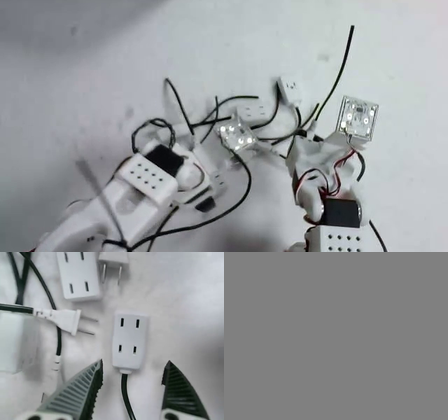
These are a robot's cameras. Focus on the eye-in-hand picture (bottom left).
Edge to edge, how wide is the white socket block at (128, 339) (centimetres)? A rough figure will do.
About 3 cm
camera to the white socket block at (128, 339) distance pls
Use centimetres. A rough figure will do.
About 13 cm
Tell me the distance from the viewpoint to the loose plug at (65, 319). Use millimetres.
About 129 mm
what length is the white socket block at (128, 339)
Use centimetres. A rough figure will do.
About 5 cm
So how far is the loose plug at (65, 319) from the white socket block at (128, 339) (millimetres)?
About 55 mm
